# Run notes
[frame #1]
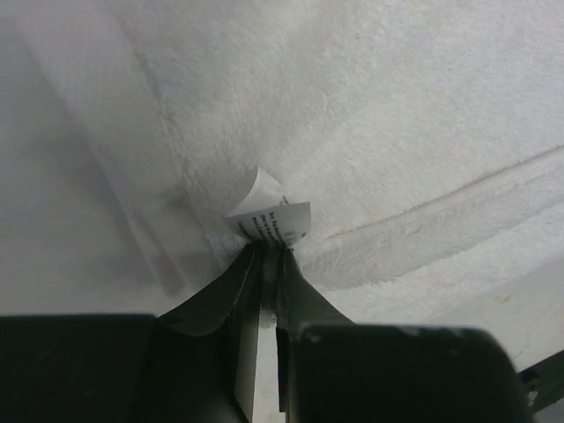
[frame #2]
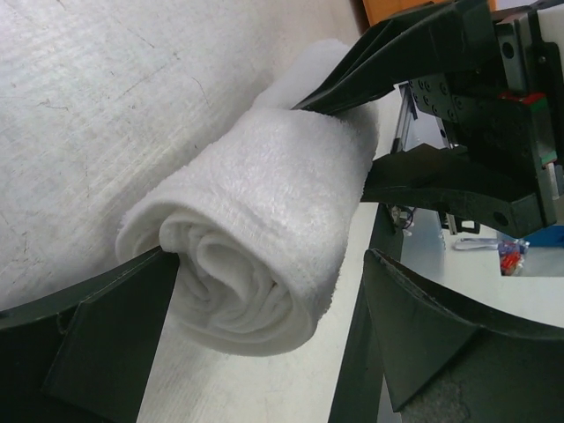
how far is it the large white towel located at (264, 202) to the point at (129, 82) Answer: 10.2 centimeters
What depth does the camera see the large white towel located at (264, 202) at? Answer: 13.0 centimeters
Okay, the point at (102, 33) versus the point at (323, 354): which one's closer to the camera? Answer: the point at (102, 33)
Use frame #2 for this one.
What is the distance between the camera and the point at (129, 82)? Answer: 17.2 centimeters
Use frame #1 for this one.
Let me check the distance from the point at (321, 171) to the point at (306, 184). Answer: 0.8 centimeters
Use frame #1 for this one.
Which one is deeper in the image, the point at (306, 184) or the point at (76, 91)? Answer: the point at (306, 184)
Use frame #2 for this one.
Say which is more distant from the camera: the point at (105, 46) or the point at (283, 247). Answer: the point at (105, 46)
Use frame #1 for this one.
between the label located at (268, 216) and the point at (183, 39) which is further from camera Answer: the label located at (268, 216)
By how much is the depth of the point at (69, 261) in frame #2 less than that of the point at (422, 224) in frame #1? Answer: 3.3 centimeters
